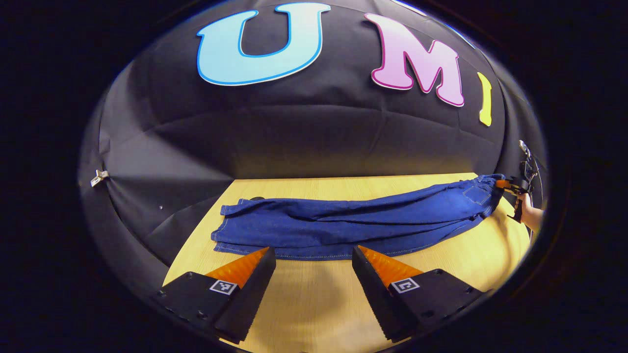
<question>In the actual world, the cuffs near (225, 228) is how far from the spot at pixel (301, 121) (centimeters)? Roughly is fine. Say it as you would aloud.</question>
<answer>thirty-five centimetres</answer>
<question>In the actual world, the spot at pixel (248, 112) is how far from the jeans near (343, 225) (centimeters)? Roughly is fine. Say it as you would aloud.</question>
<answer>thirty-eight centimetres</answer>
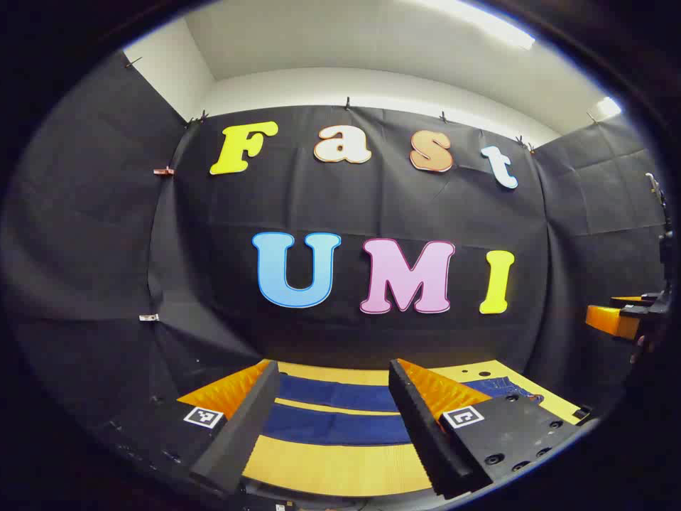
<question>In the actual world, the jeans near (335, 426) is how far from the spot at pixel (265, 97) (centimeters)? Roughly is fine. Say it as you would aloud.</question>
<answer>one hundred sixty centimetres</answer>
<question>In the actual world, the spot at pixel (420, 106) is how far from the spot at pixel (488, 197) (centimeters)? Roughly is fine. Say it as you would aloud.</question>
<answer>sixty centimetres</answer>
